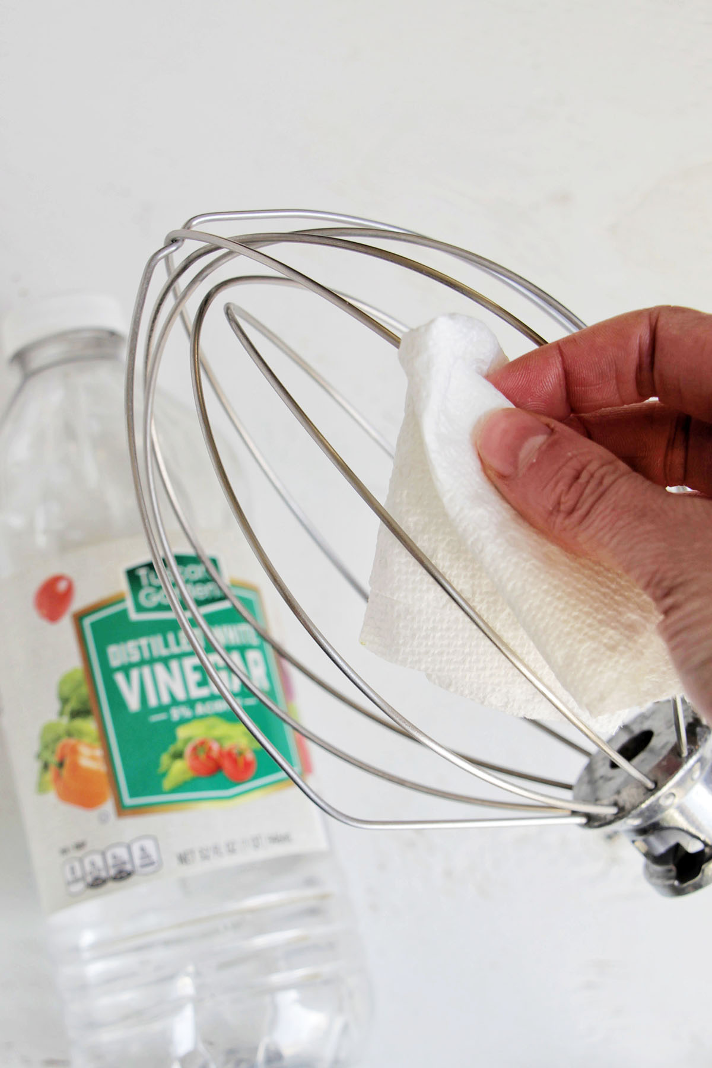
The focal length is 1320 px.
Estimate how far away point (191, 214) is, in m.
0.509
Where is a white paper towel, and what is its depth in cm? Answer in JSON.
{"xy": [495, 562], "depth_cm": 31.8}
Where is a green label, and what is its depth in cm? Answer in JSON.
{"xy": [180, 698], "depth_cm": 41.8}
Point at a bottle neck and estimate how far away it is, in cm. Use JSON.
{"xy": [67, 350], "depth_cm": 49.1}
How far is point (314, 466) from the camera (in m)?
0.506
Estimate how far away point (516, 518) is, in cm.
32.4
